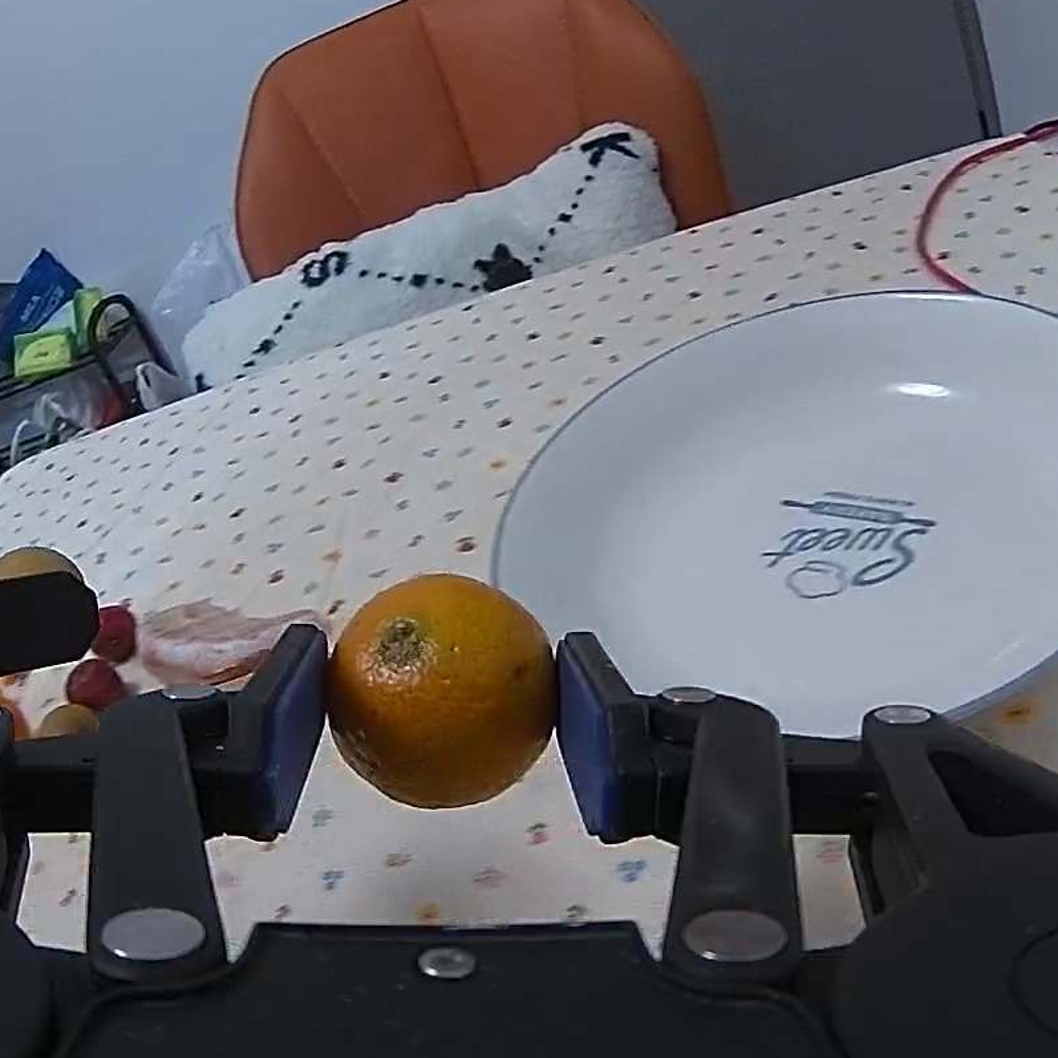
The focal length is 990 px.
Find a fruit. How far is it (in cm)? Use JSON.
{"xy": [444, 689], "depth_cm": 12.3}
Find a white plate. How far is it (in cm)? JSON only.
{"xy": [827, 510], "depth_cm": 30.5}
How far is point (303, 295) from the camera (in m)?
0.899
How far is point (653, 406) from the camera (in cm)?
35.4
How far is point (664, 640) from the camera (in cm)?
28.7
